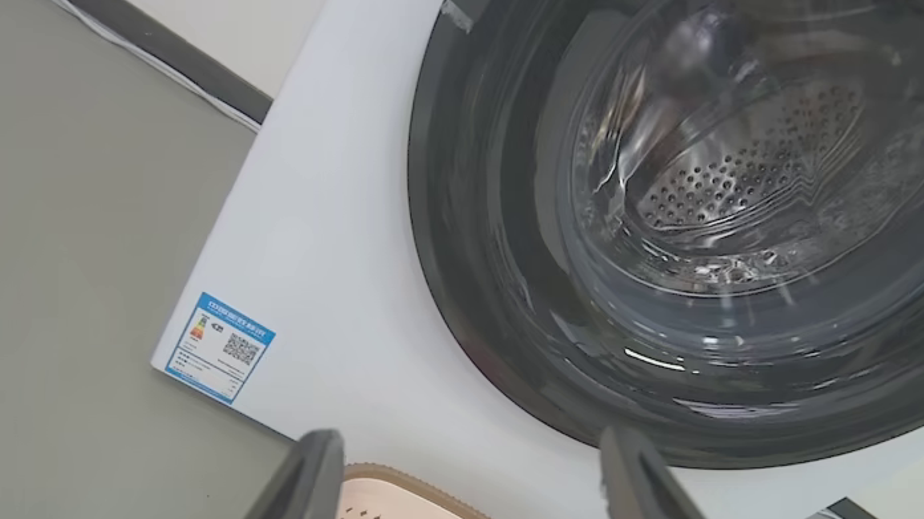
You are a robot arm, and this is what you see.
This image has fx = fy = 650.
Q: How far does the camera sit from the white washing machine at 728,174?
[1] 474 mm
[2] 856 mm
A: 1
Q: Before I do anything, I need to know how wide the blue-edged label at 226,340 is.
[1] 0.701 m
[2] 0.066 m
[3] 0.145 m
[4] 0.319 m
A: 2
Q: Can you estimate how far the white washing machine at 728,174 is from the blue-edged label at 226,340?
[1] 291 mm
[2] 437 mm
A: 2
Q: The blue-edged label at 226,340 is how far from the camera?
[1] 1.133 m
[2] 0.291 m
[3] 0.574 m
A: 3
